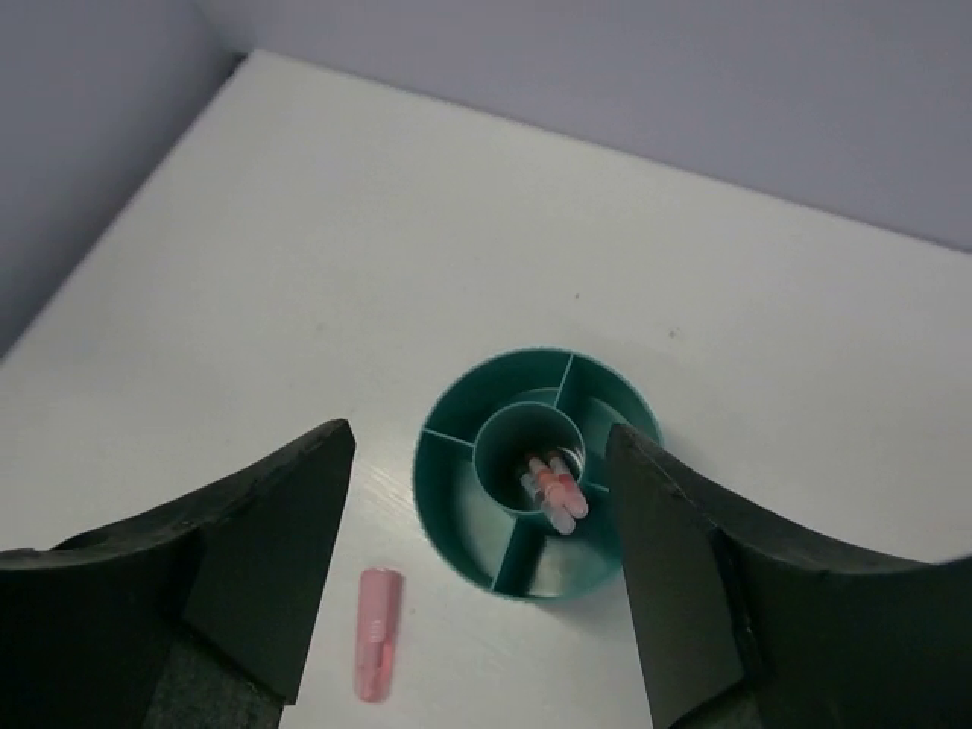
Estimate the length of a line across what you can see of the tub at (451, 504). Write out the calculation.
Physical size ≈ 14.7 cm
Edges: (491, 591), (567, 350)
Size in the image = √((567 - 491)² + (591 - 350)²) = 253 px
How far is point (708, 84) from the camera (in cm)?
42.3
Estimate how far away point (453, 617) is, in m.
0.41
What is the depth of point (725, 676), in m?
0.07
